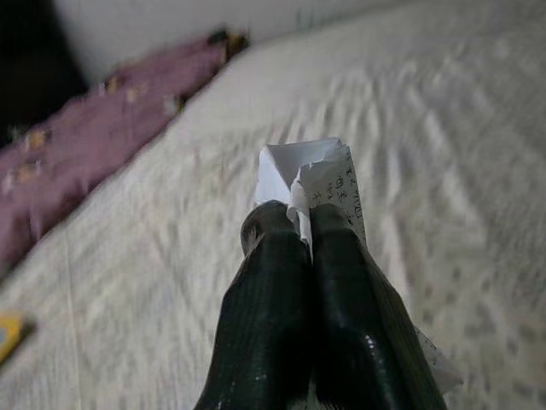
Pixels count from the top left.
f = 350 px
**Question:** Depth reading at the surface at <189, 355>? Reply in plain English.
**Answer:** The camera is 25.4 centimeters from the surface at <189, 355>.

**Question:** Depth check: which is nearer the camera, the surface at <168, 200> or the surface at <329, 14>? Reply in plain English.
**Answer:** Pretty sure it's the surface at <168, 200>.

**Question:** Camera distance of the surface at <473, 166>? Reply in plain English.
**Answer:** It's about 33.2 centimeters away.

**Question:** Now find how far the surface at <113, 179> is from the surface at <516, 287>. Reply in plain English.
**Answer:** Around 58.5 centimeters, point to point.

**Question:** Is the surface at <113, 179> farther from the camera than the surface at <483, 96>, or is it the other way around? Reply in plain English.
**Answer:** It would be the surface at <113, 179>.

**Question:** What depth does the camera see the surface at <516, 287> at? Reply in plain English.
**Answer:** Its depth is about 22.1 centimeters.

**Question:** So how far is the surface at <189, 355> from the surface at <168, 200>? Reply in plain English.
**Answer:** Just about 26.1 centimeters.

